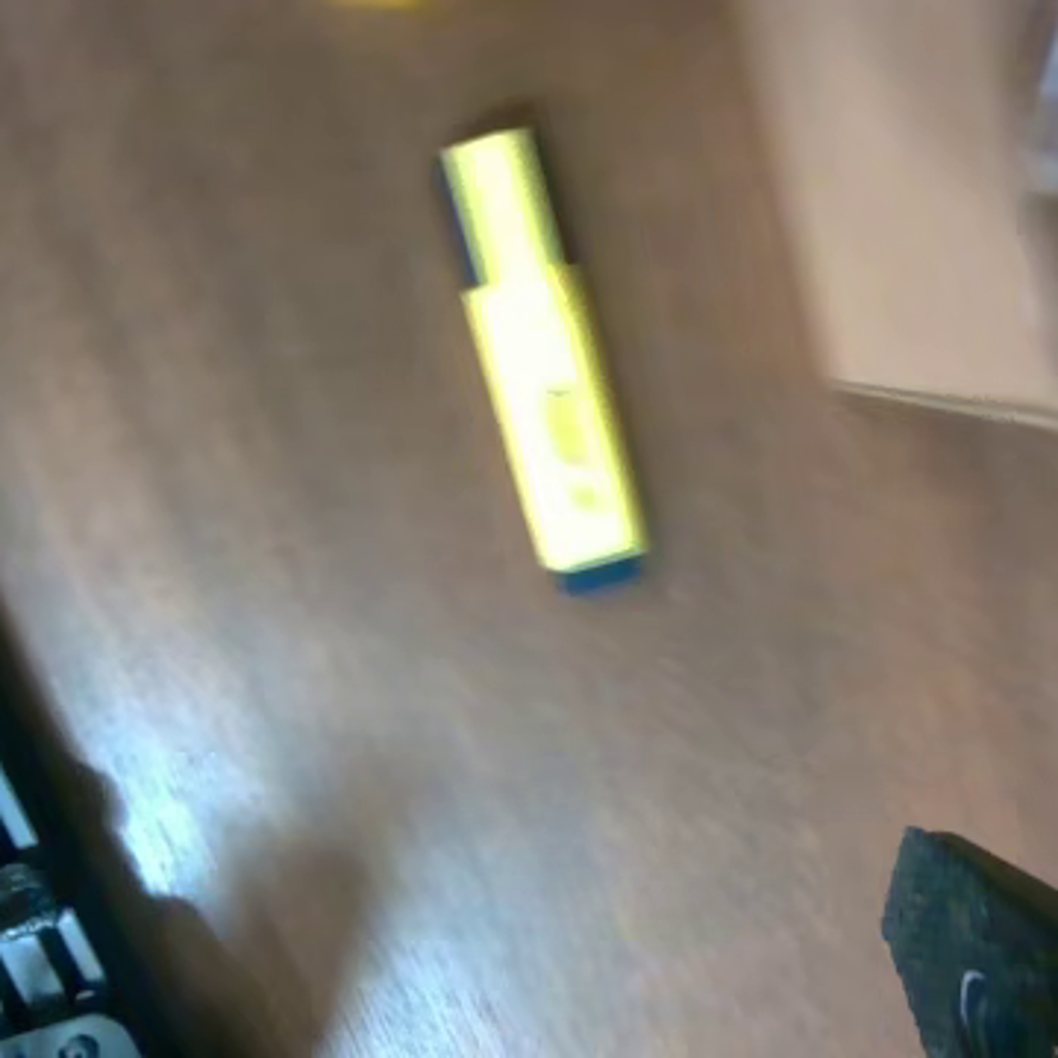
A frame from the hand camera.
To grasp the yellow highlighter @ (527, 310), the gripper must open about 2.8cm.
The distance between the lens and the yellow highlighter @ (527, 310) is 23.6cm.
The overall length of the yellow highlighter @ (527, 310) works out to 11.8cm.
